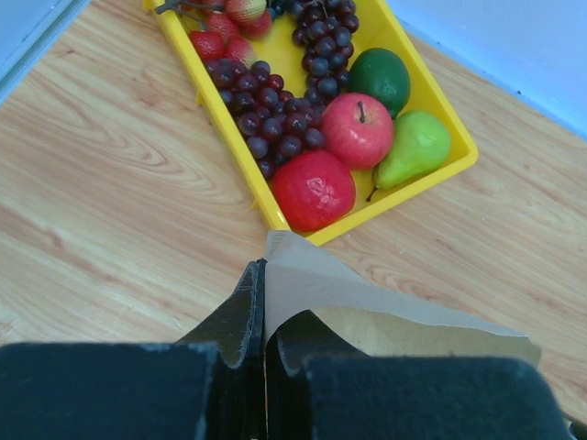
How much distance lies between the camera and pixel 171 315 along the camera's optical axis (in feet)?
1.144

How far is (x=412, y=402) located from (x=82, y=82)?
442mm

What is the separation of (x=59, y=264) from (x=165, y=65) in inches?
9.12

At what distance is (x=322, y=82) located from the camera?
42.8 cm

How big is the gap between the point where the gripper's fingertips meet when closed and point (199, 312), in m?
0.231

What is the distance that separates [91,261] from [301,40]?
33.0 cm

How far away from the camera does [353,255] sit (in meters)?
0.423

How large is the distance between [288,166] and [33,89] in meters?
0.259

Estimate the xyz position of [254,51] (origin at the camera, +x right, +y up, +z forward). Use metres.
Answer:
(-0.042, 0.177, 0.417)

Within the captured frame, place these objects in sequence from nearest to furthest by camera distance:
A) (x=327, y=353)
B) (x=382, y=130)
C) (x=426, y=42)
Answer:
(x=327, y=353) → (x=382, y=130) → (x=426, y=42)

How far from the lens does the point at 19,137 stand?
350 millimetres

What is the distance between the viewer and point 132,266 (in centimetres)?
35.0

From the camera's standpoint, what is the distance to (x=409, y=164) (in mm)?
413

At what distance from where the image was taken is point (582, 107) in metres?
0.580

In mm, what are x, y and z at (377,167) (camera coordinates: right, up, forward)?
(89, 56, 433)

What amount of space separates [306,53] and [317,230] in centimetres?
22.0

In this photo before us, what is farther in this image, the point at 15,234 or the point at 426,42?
the point at 426,42

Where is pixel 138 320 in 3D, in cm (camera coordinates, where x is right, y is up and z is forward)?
(-13.6, -8.8, 33.9)

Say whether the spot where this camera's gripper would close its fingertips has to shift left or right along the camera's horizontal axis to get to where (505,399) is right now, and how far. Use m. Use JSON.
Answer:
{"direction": "right", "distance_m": 0.028}

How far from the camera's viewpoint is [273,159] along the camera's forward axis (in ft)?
1.197

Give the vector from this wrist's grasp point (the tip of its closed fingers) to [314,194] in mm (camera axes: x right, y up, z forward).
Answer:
(29, 41, 201)

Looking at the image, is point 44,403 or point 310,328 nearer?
point 44,403

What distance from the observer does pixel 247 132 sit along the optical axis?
35.1cm

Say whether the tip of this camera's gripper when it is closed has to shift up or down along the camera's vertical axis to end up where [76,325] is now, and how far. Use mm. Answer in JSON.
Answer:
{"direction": "down", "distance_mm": 71}

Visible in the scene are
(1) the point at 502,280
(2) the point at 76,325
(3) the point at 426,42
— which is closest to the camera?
(2) the point at 76,325

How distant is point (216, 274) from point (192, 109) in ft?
0.577
